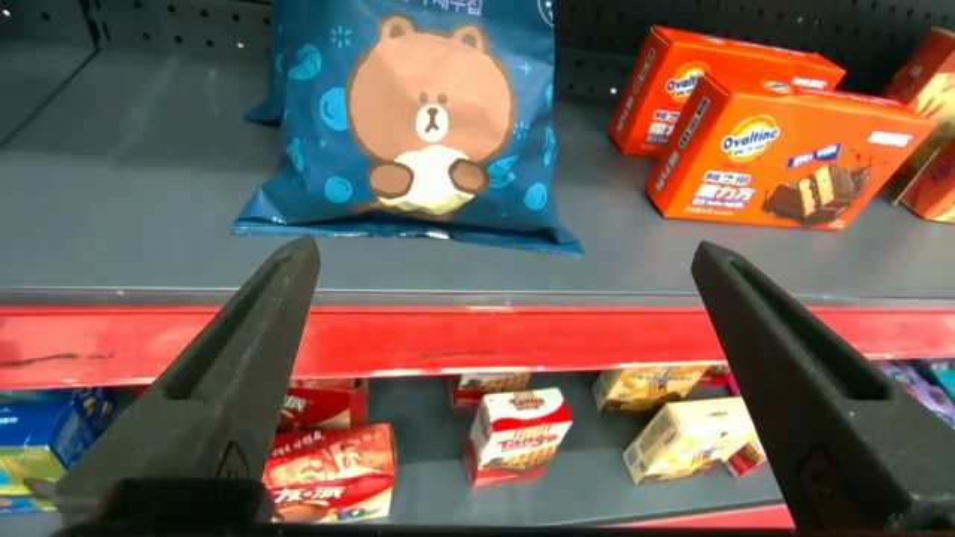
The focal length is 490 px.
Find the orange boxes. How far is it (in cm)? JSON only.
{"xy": [790, 142], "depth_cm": 34.7}
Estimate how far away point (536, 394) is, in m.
0.573
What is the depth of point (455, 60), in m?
0.255
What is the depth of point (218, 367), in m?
0.079
